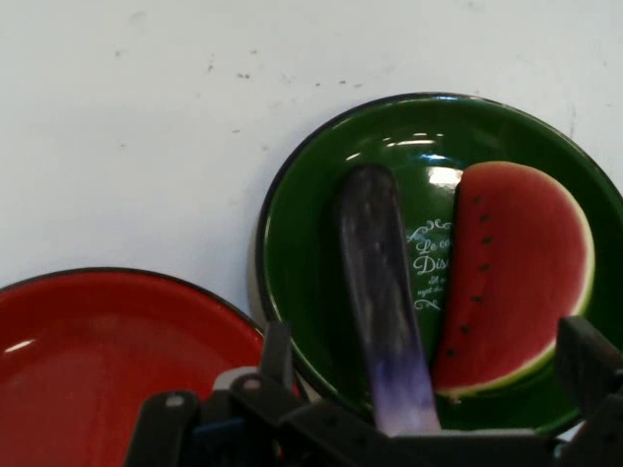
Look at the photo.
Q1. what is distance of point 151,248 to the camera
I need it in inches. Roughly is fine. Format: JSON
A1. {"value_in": 15}

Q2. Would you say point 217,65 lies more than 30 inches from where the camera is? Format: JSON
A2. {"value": false}

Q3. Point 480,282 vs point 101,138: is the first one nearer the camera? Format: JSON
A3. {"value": true}

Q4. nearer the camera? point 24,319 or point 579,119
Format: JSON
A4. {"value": "point 24,319"}

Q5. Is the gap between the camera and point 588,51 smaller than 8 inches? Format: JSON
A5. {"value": false}

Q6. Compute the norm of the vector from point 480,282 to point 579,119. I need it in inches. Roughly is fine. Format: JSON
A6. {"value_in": 7}

